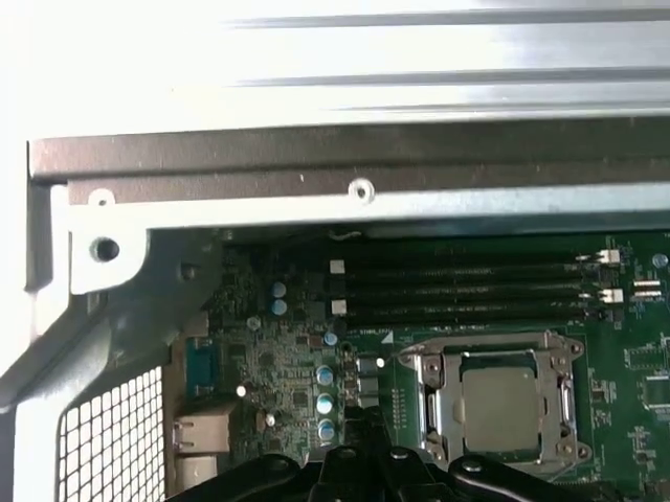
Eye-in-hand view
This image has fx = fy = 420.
Please report the distance between the lens and the spot at pixel (x=151, y=337).
=> approximately 0.132 m
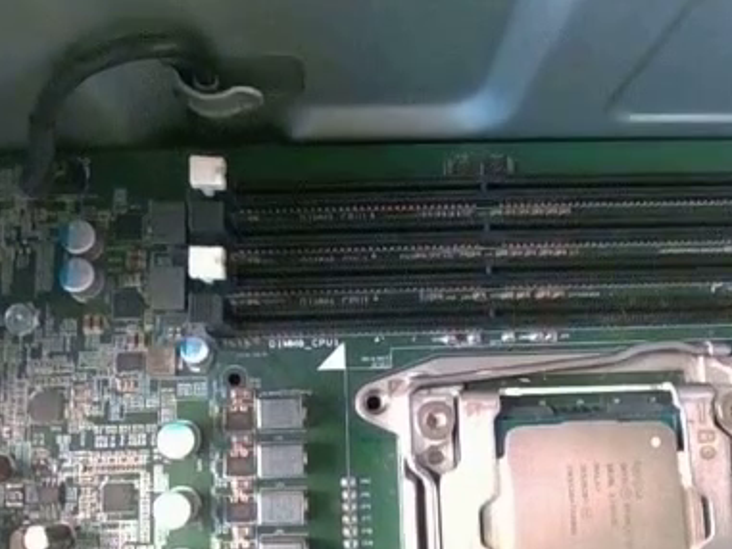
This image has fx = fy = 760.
Please report the distance between the lens and the spot at pixel (x=540, y=507).
=> approximately 0.162 m
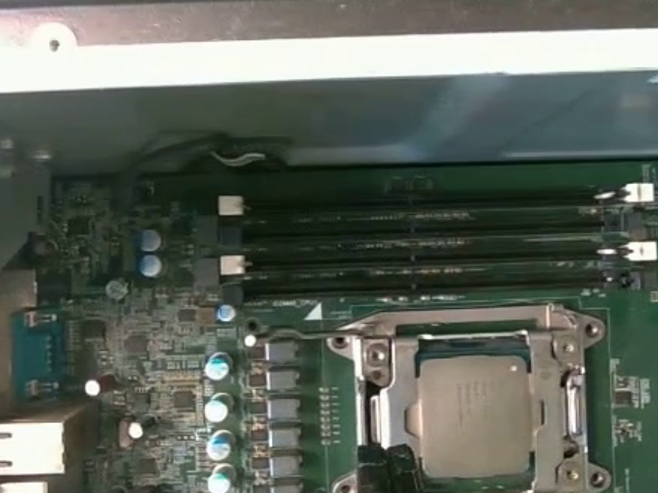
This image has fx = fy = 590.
Please report the distance between the lens and the spot at pixel (x=177, y=36).
=> approximately 0.071 m
